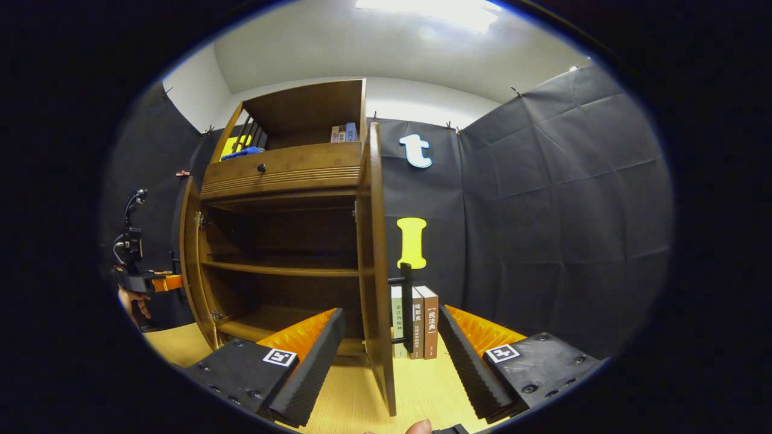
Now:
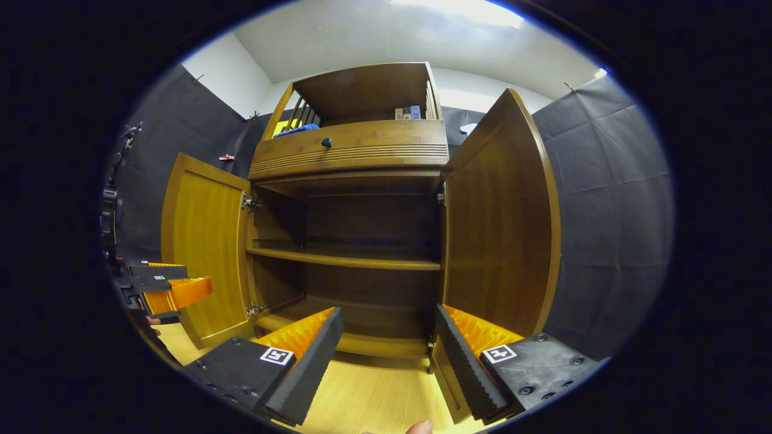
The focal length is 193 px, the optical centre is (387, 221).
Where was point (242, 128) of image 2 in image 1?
[198, 143]
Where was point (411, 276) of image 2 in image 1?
[349, 283]
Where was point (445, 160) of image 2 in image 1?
[357, 181]
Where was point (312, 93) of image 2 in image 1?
[259, 112]
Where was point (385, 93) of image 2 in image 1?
[324, 111]
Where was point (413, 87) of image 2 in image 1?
[349, 105]
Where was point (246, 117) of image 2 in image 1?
[202, 131]
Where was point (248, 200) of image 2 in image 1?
[201, 219]
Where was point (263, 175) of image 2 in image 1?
[211, 196]
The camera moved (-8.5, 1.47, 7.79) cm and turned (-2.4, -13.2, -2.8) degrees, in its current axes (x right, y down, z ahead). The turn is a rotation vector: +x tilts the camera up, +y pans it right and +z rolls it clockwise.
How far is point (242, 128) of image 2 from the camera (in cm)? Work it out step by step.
In image 1: (198, 143)
Lens distortion: too large to triangulate
Estimated depth ≈ 99.0 cm
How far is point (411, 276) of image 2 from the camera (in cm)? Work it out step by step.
In image 1: (349, 283)
Lens distortion: too large to triangulate
Estimated depth ≈ 73.3 cm
